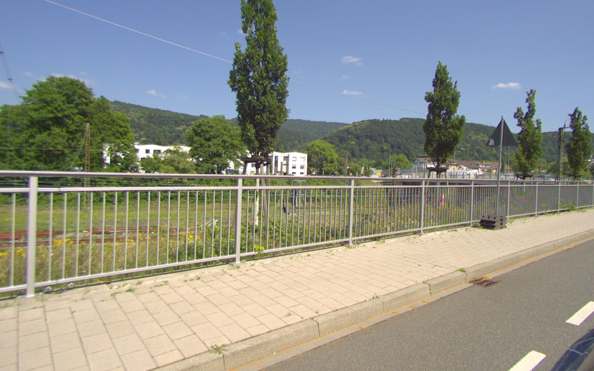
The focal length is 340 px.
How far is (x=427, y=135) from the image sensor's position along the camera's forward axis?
11.7 metres

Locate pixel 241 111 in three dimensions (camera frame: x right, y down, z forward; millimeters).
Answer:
(-1178, -1514, 7331)

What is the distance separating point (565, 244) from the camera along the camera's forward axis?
25.8ft

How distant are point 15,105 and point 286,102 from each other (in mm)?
79037

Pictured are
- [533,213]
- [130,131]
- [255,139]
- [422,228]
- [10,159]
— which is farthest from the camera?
[130,131]

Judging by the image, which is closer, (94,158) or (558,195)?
(558,195)

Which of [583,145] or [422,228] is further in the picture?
[583,145]

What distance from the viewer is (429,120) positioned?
11751 mm

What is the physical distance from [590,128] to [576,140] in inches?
35.1

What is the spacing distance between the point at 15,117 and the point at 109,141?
15.8 meters

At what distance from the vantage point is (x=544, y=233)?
851 cm

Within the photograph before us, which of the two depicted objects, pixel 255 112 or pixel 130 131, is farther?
pixel 130 131

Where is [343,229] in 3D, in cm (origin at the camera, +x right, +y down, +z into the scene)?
(105, 97, 784)

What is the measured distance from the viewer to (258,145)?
23.9ft

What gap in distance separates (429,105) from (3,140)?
8051 centimetres

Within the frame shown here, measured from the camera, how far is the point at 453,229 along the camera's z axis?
8.79m

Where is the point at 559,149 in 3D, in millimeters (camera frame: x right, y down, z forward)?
(33492, -4379, 43128)

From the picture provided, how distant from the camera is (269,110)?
7241 millimetres

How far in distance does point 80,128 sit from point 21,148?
10.7 meters

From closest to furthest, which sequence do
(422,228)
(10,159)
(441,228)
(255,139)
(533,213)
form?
(255,139)
(422,228)
(441,228)
(533,213)
(10,159)

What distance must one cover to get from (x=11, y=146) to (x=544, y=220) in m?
81.9

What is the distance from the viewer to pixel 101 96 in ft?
241

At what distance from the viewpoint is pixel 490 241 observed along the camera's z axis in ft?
23.9
